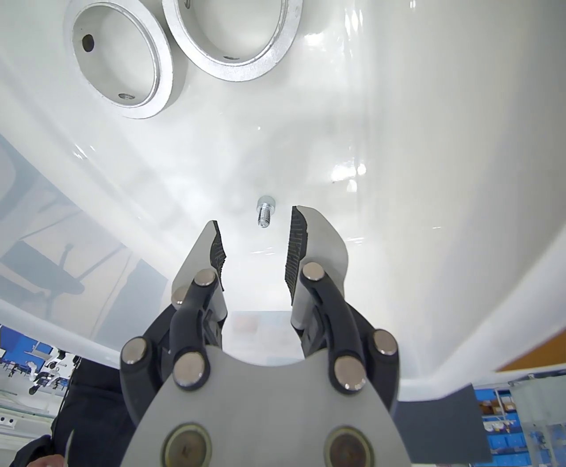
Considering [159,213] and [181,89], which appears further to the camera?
[159,213]

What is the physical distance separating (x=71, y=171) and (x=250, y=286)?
0.166m

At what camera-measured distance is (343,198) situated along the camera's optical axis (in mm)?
139

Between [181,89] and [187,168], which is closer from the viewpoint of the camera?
[181,89]

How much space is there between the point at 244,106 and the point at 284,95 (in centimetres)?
2.1

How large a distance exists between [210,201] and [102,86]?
8.4 cm

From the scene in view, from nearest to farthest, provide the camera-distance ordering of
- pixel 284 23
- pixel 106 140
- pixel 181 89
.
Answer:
pixel 284 23 < pixel 181 89 < pixel 106 140

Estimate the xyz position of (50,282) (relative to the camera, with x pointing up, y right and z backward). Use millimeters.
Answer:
(-36, -135, -123)

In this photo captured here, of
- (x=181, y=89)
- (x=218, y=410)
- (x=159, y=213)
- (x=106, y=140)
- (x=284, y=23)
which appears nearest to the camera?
(x=218, y=410)

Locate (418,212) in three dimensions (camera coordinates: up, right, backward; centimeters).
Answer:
(0.8, 9.7, -13.8)

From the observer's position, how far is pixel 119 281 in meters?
0.179

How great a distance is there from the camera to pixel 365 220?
0.495ft

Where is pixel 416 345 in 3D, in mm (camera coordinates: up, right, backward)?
(-63, 74, -105)

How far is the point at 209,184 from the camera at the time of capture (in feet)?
0.471

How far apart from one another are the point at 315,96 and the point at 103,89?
9.8cm

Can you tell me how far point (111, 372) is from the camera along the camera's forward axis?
0.547 m

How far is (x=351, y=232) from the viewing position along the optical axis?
0.161m

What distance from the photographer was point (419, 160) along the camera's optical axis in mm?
113

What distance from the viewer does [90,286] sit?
151 mm

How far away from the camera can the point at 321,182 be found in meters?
0.132

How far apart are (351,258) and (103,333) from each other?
19.3 centimetres

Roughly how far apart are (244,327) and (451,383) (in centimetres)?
12.2

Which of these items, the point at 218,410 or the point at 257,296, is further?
the point at 257,296
